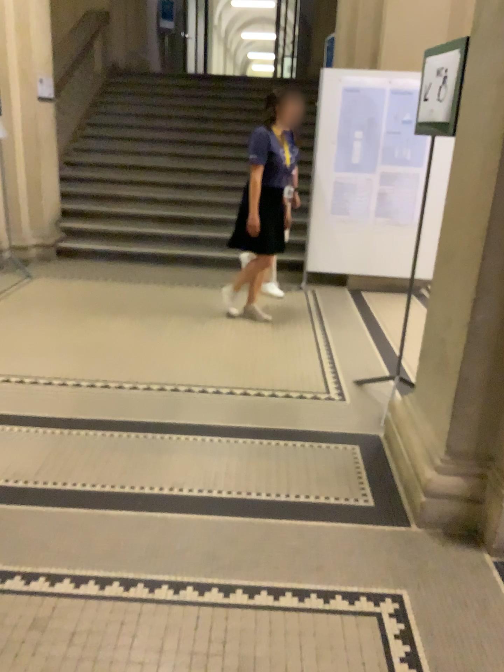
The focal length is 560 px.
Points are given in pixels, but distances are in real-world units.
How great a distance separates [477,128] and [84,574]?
2.04 metres

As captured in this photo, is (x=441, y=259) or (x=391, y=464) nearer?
(x=441, y=259)

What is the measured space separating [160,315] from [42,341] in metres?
0.97

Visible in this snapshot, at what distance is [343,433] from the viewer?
2844 mm

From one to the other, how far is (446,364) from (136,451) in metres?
1.42

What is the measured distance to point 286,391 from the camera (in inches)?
129

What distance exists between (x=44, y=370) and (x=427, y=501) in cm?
235

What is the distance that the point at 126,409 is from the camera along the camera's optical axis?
9.78 feet

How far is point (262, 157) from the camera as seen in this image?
13.6 ft

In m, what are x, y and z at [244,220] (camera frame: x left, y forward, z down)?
(0.05, 4.22, -0.81)

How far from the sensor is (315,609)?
69.9 inches

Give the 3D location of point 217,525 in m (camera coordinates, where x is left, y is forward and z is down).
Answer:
(0.13, 2.14, 0.75)

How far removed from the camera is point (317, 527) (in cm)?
215

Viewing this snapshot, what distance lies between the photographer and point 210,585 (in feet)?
6.05

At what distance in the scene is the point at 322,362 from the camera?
12.2 ft

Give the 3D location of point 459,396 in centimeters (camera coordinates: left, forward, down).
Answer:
(-77, 208, 25)

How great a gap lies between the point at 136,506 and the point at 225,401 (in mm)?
1006

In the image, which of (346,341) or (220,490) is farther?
(346,341)

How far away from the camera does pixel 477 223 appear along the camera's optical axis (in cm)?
200

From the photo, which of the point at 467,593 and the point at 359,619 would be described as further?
the point at 467,593

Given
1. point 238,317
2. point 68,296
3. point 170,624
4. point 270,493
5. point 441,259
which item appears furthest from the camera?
point 68,296

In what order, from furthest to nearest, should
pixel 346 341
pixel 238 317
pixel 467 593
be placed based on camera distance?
pixel 238 317 > pixel 346 341 > pixel 467 593

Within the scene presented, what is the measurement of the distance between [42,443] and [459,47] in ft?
8.44
